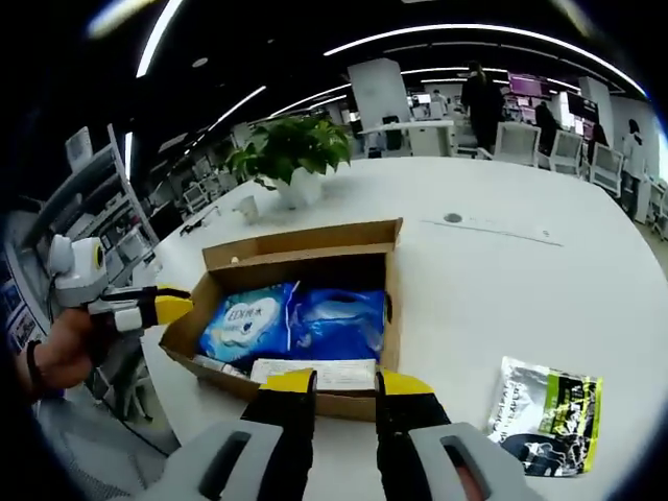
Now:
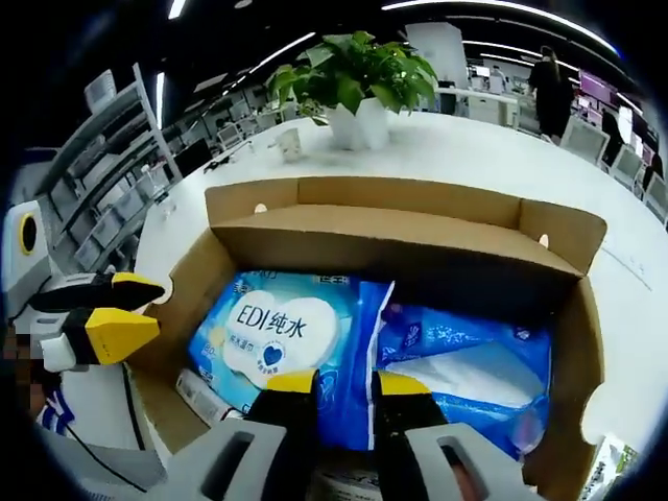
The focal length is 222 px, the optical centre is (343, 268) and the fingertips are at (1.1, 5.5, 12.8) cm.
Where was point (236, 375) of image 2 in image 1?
[228, 346]
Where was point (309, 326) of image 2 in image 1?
[264, 309]
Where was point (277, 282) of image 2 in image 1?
[247, 296]
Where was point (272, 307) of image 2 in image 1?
[247, 307]
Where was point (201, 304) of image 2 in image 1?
[205, 318]
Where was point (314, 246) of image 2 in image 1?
[264, 271]
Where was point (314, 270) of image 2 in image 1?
[266, 285]
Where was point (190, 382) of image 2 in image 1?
[201, 359]
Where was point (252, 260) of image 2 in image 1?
[233, 287]
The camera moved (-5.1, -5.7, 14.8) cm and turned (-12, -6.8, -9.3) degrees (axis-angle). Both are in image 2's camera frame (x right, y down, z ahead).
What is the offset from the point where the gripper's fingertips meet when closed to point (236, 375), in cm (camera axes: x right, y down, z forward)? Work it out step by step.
Same point in image 1: (228, 346)
Lens distortion: significant, but it mostly cancels in the depth
Corrected for the turn = (228, 346) rotated by (12, 6.8, 9.3) degrees = (257, 279)
Parallax in y = 279 - 375 = -96 px
Pixels from centre = 279 - 268 = 11 px
Depth = (focal length * move down - pixels from centre * move ahead) / parallax = (222 * (-5.7) - 11 * 14.8) / (-96) = (-1265.4 - 162.8) / (-96) = -1428.2 / (-96) = 14.9 cm
Right of the camera: about -8.7 cm
Down from the camera: about 8.6 cm
Offset = (right, down, depth) - fingertips = (-8.7, 8.6, 14.9) - (1.1, 5.5, 12.8) = (-9.8, 3.1, 2.1) cm
Between the fingers? no
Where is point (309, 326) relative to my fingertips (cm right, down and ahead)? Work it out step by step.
Same point in image 1: (264, 309)
Lens distortion: small
Corrected for the turn = (264, 309) rotated by (12, 6.8, 9.3) degrees = (292, 251)
Parallax in y = 251 - 326 = -75 px
Pixels from centre = 251 - 268 = -17 px
Depth = (focal length * move down - pixels from centre * move ahead) / parallax = (222 * (-5.7) - (-17) * 14.8) / (-75) = (-1265.4 - (-251.6)) / (-75) = -1013.8 / (-75) = 13.5 cm
Right of the camera = (x - centre x) * depth / focal length = (309 - 343) * 13.5 / 222 = -2.1 cm
Down from the camera = (y - centre y) * depth / focal length = (326 - 268) * 13.5 / 222 = 3.5 cm
Offset = (right, down, depth) - fingertips = (-2.1, 3.5, 13.5) - (1.1, 5.5, 12.8) = (-3.2, -2.0, 0.7) cm
Between the fingers? no
